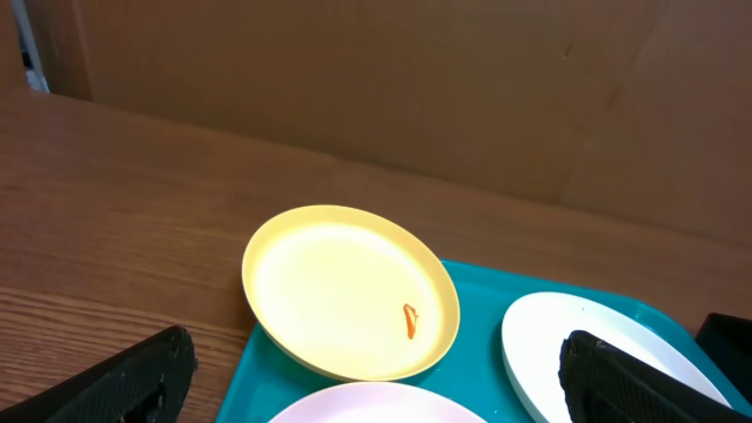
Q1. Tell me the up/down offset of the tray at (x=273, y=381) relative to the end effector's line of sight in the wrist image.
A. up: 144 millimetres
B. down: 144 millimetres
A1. B

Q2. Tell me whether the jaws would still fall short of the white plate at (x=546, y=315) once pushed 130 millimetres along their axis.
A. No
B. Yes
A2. B

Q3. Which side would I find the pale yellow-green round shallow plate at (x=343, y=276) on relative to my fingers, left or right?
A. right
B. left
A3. B

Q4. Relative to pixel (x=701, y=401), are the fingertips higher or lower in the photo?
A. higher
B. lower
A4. A

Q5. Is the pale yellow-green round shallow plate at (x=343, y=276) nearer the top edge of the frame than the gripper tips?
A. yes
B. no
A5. A

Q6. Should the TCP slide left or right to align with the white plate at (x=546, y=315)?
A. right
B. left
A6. A

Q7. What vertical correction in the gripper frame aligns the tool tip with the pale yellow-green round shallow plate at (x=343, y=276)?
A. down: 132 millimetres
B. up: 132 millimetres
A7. A

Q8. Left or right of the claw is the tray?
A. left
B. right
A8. A

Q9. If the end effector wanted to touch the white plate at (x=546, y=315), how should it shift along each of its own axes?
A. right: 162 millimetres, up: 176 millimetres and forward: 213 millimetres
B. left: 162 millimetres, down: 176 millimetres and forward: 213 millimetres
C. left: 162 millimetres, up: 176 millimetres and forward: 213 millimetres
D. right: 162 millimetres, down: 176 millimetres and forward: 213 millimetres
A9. D

